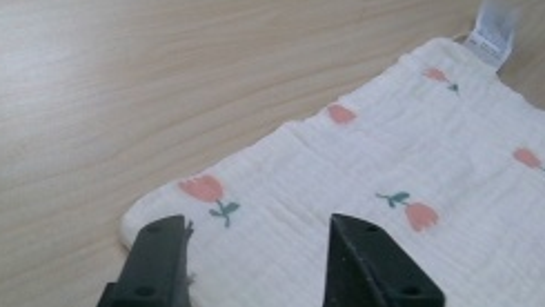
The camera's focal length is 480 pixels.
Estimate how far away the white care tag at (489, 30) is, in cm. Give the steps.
Physical size ≈ 3.0 cm
Edge pixels: (476, 24), (512, 41)
Size in the image = √((512 − 476)² + (41 − 24)²) = 40 px
Distance = focal length × physical size ÷ size in the image = 480 × 3.0 ÷ 40 = 36.0 cm
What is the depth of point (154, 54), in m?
0.258
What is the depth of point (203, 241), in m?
0.191
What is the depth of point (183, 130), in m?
0.227
